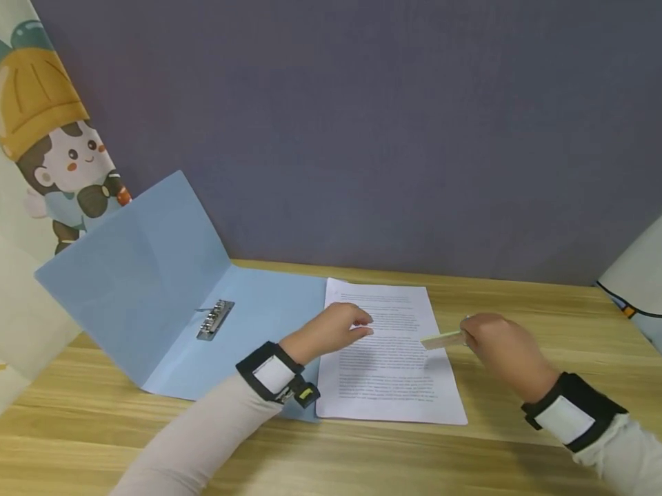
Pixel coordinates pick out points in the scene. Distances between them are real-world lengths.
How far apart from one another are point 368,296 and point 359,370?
179 millimetres

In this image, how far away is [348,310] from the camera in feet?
1.41

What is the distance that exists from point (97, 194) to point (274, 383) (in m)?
0.49

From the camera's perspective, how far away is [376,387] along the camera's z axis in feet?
1.57

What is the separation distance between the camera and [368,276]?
688 mm

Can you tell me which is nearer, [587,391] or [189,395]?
[587,391]

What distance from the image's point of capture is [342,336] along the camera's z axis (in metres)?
0.41

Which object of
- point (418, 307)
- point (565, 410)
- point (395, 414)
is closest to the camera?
point (565, 410)

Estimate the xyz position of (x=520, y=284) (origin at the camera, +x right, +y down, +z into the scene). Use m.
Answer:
(0.408, 0.089, 0.693)

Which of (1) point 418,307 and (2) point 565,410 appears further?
(1) point 418,307

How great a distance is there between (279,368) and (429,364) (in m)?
0.28

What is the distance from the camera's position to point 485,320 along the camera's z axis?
390mm

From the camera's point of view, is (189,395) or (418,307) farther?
(418,307)

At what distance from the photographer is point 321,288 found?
0.65m

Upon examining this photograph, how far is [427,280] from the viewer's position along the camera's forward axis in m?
0.69

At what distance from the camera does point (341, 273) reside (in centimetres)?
68.7

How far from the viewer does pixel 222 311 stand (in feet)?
1.96

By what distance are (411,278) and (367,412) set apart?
0.33m

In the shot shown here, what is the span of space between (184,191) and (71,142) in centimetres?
17.9

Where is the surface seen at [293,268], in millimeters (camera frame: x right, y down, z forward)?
(-80, 49, 693)

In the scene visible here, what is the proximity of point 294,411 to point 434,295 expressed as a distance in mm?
367

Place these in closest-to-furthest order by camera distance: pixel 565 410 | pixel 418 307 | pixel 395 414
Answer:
pixel 565 410, pixel 395 414, pixel 418 307

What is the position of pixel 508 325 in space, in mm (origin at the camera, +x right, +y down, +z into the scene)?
(204, 99, 370)
